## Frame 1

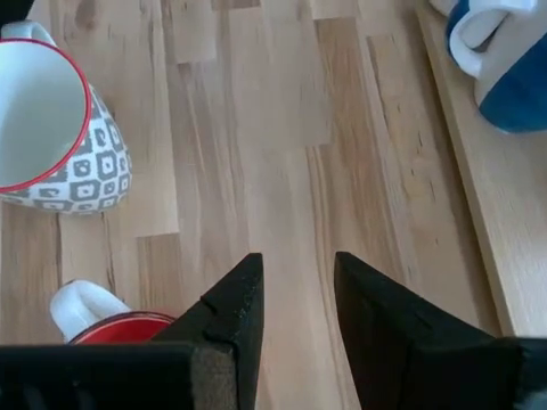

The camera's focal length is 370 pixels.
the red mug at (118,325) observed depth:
165 millimeters
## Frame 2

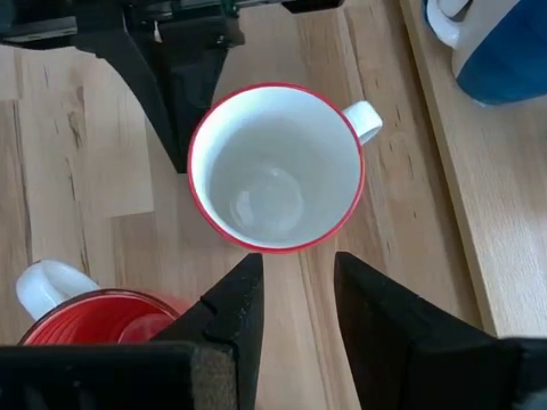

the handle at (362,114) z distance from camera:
196 millimeters
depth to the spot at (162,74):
183 millimeters
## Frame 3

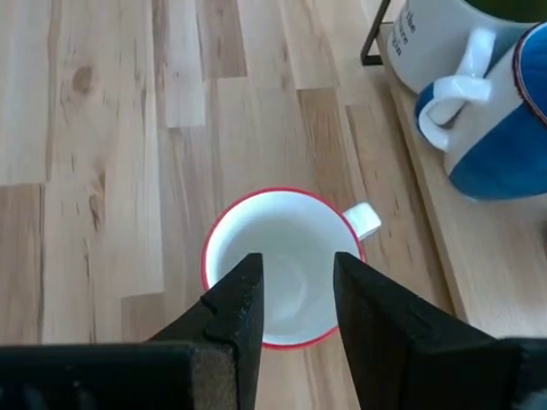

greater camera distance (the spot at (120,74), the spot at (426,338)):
the spot at (120,74)
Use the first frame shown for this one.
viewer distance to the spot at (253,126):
301 millimeters
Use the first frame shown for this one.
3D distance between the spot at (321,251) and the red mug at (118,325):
158 millimeters
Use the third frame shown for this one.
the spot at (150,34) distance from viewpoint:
361 millimeters
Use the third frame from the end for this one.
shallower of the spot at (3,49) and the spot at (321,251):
the spot at (3,49)
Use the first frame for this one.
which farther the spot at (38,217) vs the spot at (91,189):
the spot at (38,217)
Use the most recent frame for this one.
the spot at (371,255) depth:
306 millimeters
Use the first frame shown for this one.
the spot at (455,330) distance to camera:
64 millimeters
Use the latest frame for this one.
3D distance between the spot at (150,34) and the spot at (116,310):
262 millimeters
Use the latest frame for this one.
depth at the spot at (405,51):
283 millimeters
